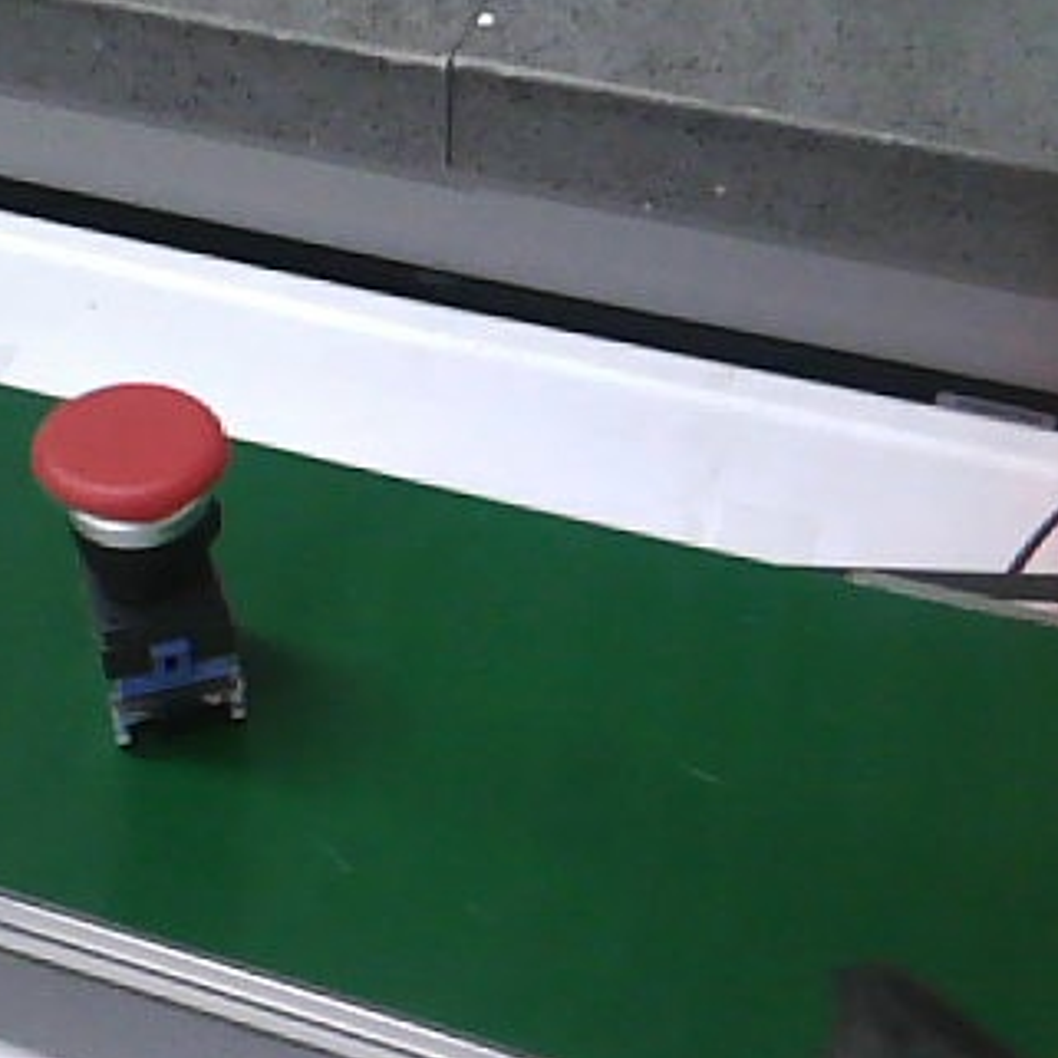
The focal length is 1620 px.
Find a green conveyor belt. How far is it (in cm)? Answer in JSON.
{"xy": [568, 795], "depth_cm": 35.1}
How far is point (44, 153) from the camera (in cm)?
60.8
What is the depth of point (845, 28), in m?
0.521
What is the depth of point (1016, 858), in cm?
33.9
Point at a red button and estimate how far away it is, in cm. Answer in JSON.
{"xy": [136, 449], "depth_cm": 30.7}
